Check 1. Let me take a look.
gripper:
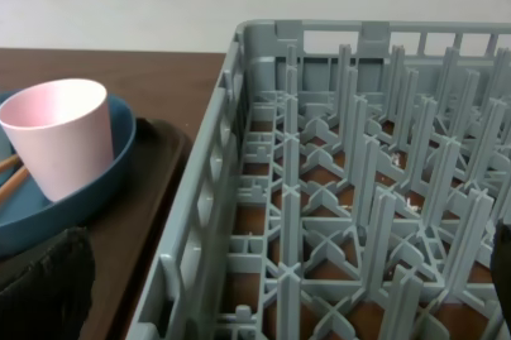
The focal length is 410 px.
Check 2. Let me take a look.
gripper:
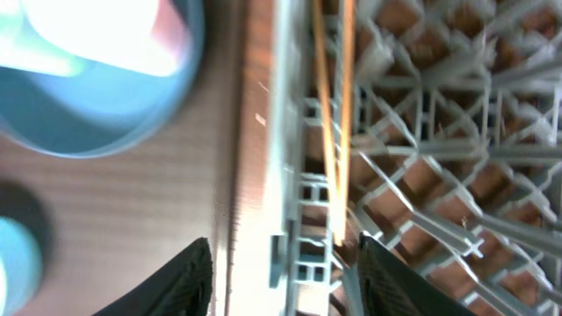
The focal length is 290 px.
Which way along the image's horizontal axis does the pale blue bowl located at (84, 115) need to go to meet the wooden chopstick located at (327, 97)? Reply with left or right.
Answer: right
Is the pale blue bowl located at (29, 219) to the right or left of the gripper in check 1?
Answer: left
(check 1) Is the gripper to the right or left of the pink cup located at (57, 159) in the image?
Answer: right
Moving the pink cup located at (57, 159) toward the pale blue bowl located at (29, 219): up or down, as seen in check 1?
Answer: down
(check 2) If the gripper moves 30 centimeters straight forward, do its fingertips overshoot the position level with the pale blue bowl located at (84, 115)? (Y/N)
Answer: Y
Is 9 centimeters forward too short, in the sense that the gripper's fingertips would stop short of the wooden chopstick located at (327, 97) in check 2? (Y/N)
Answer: Y
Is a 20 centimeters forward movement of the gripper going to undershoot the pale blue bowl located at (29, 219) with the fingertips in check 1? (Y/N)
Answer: N
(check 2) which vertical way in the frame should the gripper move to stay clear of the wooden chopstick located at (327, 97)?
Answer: down
